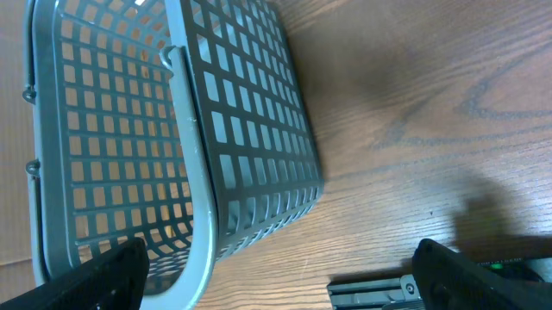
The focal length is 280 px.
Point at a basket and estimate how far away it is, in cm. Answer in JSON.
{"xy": [221, 117], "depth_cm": 20.1}
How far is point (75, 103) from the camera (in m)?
0.318
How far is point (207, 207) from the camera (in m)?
0.160
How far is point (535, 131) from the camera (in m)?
0.291
